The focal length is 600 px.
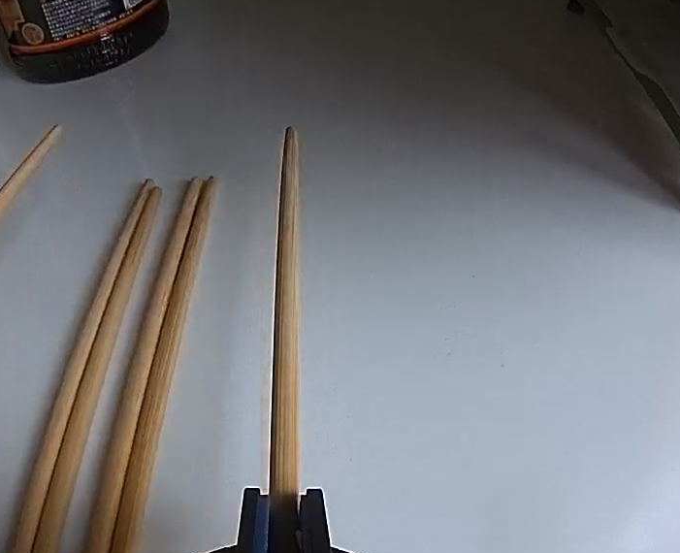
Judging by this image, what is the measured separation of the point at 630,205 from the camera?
236 mm

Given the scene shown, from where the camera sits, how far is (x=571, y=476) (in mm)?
160

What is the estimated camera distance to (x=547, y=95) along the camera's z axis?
289 mm

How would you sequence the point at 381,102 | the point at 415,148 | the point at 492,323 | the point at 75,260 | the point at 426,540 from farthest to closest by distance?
1. the point at 381,102
2. the point at 415,148
3. the point at 75,260
4. the point at 492,323
5. the point at 426,540

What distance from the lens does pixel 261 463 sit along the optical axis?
0.164 metres

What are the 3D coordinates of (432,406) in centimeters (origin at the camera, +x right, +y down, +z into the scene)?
(2.8, 3.8, 17.6)

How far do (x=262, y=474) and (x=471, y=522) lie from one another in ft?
0.200

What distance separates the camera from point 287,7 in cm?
35.6

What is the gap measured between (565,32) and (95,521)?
36.6 centimetres

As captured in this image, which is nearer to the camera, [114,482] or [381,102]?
[114,482]

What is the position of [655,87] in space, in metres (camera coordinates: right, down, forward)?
(0.161, -0.101, 0.264)

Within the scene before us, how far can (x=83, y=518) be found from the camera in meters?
0.151

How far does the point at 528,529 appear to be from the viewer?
15.0cm

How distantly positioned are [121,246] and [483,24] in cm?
25.6

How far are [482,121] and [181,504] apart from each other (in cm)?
21.1

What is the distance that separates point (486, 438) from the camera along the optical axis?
169 millimetres

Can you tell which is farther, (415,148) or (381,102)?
(381,102)

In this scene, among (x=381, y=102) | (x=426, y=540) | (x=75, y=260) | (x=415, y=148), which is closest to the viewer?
(x=426, y=540)

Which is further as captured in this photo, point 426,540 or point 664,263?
point 664,263

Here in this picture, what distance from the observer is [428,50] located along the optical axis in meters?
0.314

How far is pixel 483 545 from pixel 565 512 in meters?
0.027

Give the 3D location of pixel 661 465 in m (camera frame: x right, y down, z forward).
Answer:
(0.102, 0.054, 0.161)

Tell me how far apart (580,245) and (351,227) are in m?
0.089
